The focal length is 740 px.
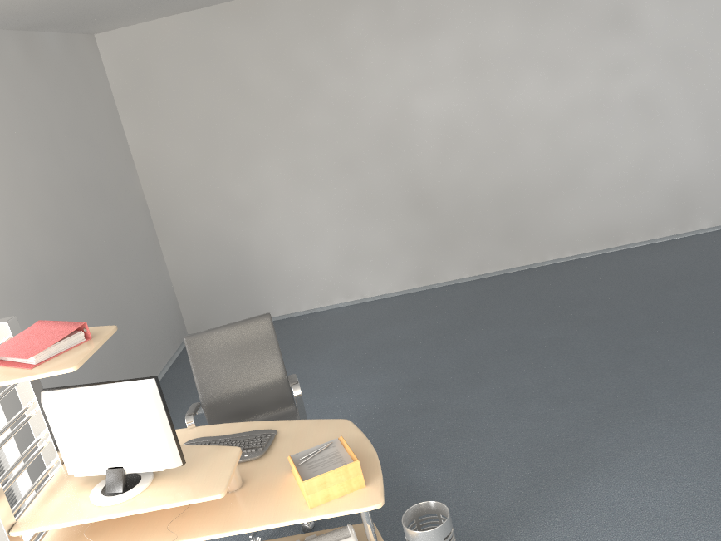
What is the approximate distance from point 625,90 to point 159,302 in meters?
4.69

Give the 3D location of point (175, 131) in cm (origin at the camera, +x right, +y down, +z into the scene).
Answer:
(-172, -129, 689)

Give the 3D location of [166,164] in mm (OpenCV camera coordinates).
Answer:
(-1829, -1004, 6984)

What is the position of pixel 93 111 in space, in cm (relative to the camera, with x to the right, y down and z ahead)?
(-228, -136, 633)

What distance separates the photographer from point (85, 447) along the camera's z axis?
289 cm

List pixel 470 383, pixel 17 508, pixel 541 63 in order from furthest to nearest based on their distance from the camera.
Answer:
pixel 541 63 > pixel 470 383 > pixel 17 508

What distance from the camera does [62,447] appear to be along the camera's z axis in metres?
2.94

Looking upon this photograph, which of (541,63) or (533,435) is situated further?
(541,63)

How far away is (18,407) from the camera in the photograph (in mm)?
4449

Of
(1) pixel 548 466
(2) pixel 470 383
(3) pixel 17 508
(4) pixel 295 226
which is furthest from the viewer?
(4) pixel 295 226

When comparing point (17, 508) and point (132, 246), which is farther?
point (132, 246)

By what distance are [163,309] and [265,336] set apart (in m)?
3.19

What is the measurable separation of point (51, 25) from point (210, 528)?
4.25m

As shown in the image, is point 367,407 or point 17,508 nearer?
point 17,508

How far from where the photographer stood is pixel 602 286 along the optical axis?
20.3 feet

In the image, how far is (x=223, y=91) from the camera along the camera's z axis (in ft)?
22.2

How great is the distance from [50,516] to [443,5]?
5.25 metres

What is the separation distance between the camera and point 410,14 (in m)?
6.49

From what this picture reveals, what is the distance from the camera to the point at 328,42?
260 inches

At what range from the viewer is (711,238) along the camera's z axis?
6689mm

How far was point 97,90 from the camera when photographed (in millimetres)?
6505

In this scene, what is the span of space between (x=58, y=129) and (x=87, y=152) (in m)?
0.43

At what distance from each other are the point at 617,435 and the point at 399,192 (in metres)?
3.52
